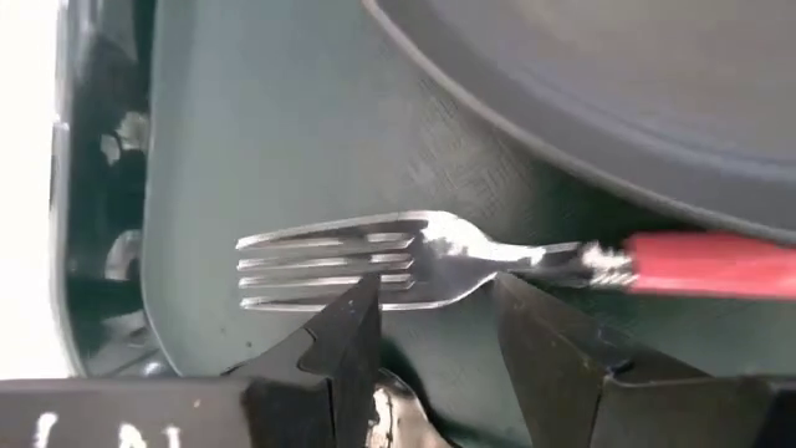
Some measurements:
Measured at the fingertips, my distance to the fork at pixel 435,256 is 1.2 cm.
